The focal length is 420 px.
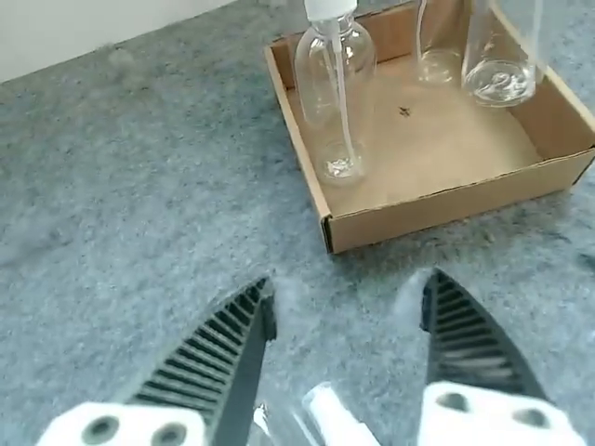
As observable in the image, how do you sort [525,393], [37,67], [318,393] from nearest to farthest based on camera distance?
[525,393]
[318,393]
[37,67]

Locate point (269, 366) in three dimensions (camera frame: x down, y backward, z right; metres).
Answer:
(0.075, -0.217, -0.015)

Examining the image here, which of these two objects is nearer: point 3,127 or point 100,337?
point 100,337

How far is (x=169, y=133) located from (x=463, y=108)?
0.213 metres

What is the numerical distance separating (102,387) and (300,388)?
4.16 inches

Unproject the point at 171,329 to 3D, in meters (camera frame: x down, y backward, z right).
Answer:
(0.060, -0.235, -0.070)

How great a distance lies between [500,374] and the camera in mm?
84

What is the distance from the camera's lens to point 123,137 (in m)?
0.322

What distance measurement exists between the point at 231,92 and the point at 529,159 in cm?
21.7

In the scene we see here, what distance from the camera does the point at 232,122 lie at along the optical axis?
1.033 ft

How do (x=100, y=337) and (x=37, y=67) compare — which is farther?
(x=37, y=67)

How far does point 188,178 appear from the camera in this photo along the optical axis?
29.2 centimetres

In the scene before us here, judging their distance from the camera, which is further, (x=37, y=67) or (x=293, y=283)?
(x=37, y=67)

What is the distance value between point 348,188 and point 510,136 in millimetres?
110

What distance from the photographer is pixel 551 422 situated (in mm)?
73

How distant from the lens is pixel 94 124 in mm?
334

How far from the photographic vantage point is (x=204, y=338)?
0.333ft

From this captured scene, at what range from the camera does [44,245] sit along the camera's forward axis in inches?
10.96

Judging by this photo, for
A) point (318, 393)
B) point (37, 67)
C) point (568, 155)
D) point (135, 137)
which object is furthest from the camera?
point (37, 67)

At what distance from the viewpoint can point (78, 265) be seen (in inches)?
10.48

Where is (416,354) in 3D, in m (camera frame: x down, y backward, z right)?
(0.066, -0.211, 0.059)

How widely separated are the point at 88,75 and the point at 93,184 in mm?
128

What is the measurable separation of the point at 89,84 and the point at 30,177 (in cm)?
10.1
